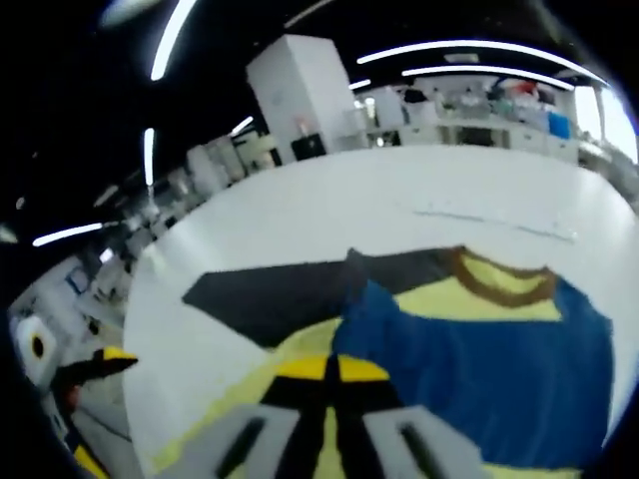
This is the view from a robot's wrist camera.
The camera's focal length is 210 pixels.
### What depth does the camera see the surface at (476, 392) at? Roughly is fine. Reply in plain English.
The depth is 98 millimetres.

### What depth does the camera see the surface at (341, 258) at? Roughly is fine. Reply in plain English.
The depth is 283 millimetres.

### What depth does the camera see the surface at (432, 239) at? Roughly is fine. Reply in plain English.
The depth is 257 millimetres.

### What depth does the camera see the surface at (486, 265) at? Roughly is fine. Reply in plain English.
The depth is 181 millimetres.

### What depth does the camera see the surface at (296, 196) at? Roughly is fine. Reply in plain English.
The depth is 601 millimetres.

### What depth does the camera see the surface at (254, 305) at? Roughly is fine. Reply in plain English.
The depth is 258 millimetres.

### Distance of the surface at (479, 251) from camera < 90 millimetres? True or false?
false

